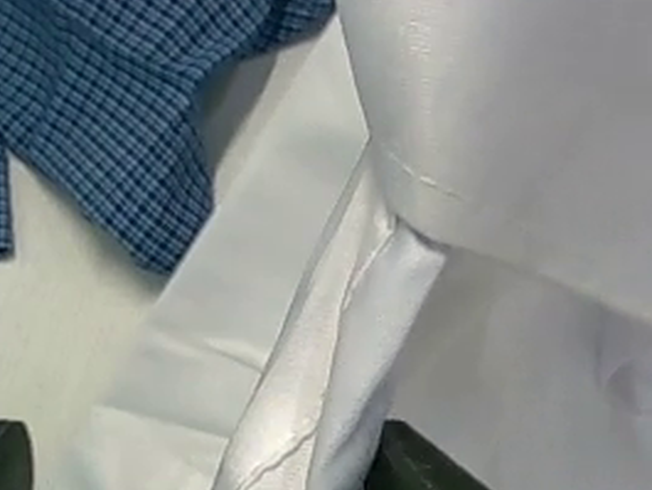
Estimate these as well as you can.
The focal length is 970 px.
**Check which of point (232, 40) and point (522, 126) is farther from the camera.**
Point (232, 40).

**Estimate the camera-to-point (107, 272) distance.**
Approximately 0.456 m.

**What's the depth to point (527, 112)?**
Approximately 0.121 m.

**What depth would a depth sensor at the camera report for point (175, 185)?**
Approximately 0.440 m.

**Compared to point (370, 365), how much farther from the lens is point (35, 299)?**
Approximately 0.334 m.

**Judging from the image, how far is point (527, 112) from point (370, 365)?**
Approximately 0.036 m.

